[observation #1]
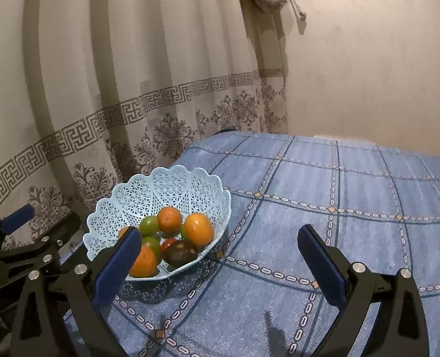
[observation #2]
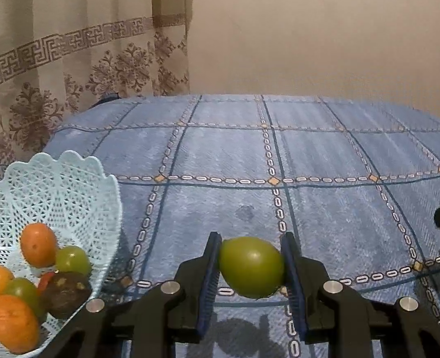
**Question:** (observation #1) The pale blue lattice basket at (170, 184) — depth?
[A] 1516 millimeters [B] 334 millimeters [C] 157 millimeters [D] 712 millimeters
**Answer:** B

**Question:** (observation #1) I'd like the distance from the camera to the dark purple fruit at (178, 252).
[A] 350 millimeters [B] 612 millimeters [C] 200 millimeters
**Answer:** C

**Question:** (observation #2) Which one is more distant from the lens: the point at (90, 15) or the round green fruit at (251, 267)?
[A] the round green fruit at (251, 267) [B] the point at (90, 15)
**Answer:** B

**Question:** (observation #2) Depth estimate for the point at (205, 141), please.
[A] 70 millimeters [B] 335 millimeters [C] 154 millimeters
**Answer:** B

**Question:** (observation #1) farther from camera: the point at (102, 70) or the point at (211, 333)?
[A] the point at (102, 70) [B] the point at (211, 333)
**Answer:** A

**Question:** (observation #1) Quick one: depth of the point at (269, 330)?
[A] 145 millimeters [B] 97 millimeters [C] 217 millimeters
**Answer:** A

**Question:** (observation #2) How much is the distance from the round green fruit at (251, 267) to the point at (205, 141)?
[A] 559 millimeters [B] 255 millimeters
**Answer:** B

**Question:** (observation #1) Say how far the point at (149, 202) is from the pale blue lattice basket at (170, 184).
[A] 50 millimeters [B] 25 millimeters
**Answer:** A

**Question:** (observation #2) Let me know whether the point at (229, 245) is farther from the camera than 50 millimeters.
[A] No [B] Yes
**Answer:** B

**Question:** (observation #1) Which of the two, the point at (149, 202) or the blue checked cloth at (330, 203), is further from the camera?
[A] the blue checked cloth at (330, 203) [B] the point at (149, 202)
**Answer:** B

